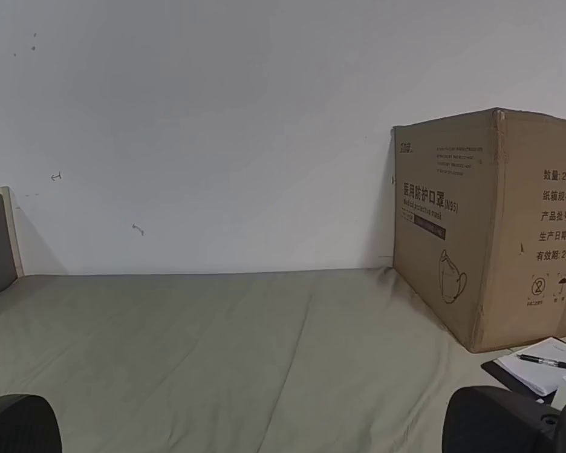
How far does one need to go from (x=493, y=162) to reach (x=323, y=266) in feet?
2.43

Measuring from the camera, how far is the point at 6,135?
3.517 feet

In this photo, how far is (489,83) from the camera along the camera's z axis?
1092 mm

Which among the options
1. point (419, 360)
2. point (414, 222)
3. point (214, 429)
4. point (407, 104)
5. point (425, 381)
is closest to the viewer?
point (214, 429)

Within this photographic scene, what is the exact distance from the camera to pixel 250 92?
1.10 meters

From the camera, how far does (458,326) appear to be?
71.4 cm

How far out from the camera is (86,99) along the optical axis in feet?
3.52

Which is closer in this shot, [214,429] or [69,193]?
[214,429]

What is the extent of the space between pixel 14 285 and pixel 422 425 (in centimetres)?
139.1

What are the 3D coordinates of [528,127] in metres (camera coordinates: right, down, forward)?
(0.479, -0.189, 0.547)

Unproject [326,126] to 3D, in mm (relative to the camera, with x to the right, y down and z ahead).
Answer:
(152, -338, 1129)

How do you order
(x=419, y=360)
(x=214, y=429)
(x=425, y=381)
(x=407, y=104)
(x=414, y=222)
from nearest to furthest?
(x=214, y=429) → (x=425, y=381) → (x=419, y=360) → (x=414, y=222) → (x=407, y=104)

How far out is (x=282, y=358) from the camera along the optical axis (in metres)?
0.66

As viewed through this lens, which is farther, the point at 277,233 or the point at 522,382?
the point at 277,233

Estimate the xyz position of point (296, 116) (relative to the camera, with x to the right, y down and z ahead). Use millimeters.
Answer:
(48, -369, 1120)

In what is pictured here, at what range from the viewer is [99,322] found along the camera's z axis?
79.7cm

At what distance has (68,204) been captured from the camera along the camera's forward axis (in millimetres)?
1146

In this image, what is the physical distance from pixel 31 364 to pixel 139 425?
343 millimetres

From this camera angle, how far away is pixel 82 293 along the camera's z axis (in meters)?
0.99

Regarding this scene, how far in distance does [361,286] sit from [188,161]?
70.2 cm

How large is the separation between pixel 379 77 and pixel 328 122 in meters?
0.25

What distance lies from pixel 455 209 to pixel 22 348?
1077 millimetres

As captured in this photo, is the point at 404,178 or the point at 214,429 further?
the point at 404,178
